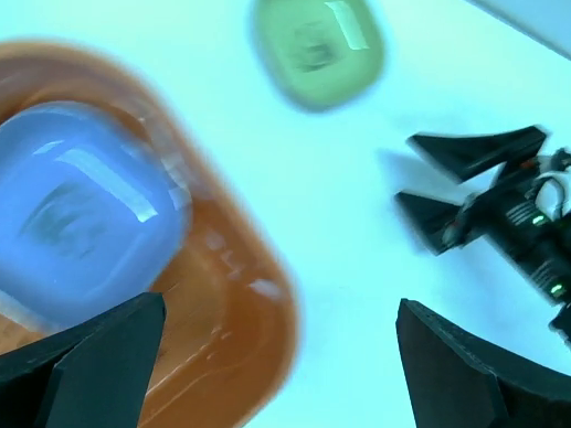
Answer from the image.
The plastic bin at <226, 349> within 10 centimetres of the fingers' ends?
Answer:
Nope
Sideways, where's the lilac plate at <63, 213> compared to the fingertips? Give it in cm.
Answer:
17.2 centimetres left
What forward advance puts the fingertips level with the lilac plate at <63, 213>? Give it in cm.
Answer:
15.1 centimetres
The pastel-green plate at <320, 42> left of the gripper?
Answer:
Nope
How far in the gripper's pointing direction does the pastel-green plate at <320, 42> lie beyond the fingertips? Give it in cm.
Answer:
42.1 centimetres
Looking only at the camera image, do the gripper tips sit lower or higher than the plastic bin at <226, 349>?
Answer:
Higher
